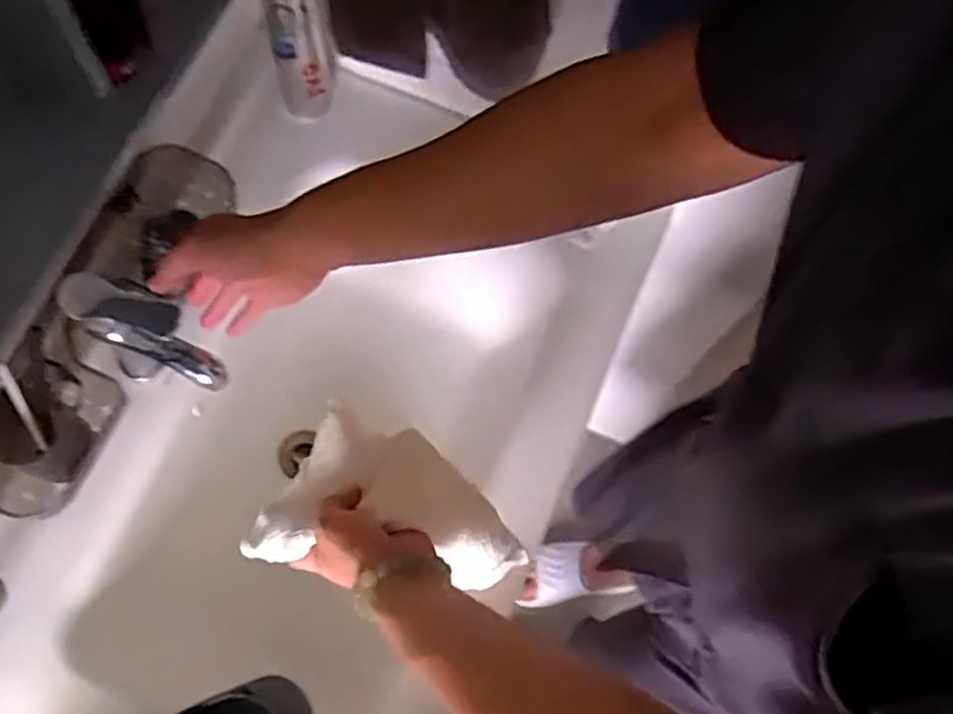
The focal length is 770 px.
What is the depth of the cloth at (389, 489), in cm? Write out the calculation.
Edges: (254, 520), (529, 560)
Actual span ≈ 22.8 cm
Apparent span = √((529 − 254)² + (560 − 520)²) = 278 px
Depth = focal length × actual span / apparent span = 770 × 22.8 / 278 = 63.2 cm
